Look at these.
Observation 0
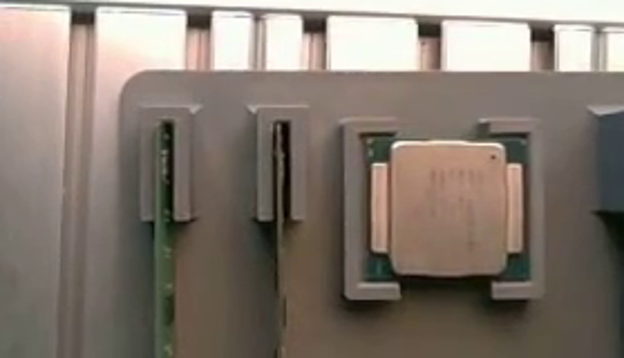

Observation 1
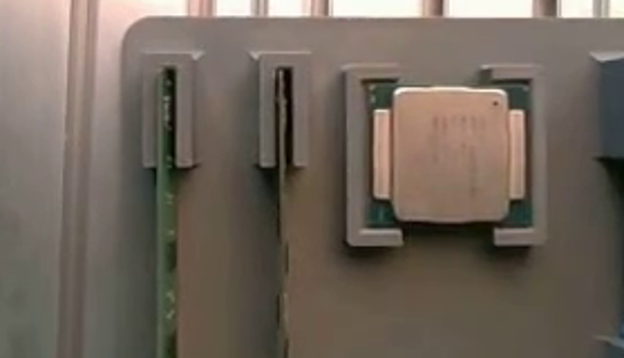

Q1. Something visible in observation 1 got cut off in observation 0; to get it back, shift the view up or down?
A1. down

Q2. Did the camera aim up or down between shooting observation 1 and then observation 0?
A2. up

